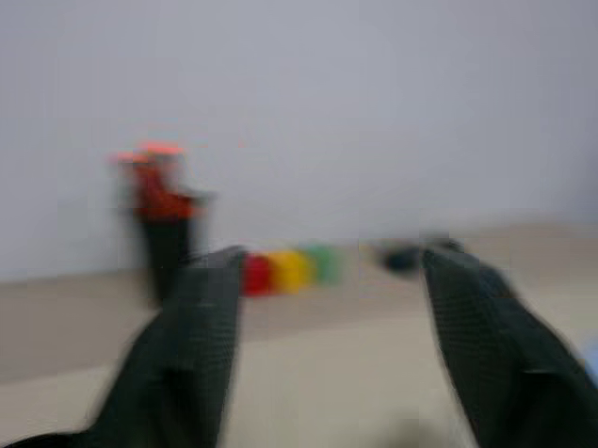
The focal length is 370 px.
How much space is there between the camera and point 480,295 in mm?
72

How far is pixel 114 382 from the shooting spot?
63 mm

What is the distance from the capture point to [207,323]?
6.9 cm

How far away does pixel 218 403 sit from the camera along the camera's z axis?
0.248 ft

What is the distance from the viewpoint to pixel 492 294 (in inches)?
2.81

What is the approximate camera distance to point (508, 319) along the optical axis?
2.61 inches

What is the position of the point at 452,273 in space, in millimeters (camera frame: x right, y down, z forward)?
(35, 11, 85)

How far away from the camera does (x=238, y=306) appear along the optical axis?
9.6 cm

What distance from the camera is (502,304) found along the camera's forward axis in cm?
6.9

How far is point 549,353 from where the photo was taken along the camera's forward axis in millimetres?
62

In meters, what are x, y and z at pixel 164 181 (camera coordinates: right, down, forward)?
(-0.144, -0.046, 0.398)
